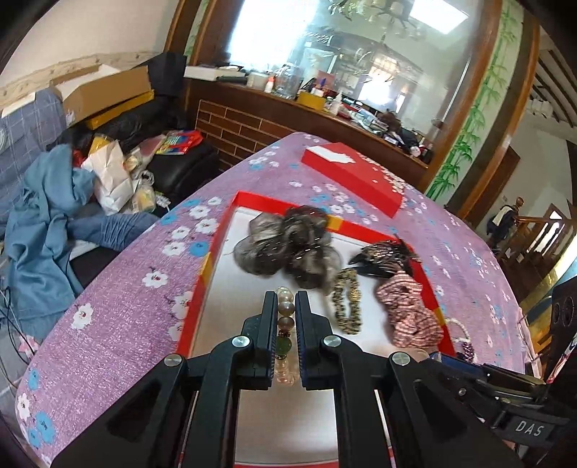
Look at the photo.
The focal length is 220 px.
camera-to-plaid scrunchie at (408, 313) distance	18.7 centimetres
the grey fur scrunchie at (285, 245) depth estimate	17.6 centimetres
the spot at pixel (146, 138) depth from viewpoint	70.5 centimetres
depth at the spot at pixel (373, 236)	29.5 centimetres
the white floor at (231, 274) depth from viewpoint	19.6 centimetres
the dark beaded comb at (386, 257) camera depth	23.4 centimetres
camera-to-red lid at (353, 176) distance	42.8 centimetres
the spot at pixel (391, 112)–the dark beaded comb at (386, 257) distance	82.0 centimetres
